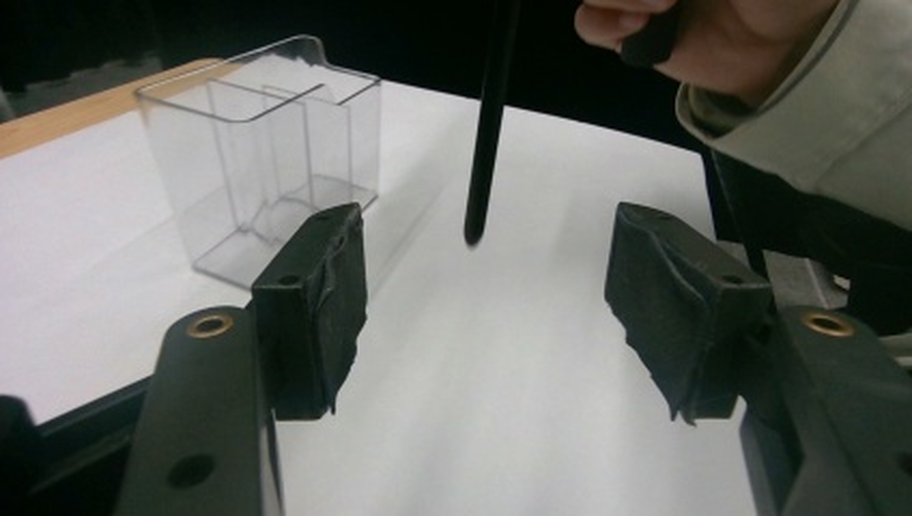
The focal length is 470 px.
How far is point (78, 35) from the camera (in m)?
1.648
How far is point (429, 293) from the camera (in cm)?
27.6
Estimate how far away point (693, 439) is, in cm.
21.7
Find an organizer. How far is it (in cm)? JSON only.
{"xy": [261, 123], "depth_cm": 20.3}
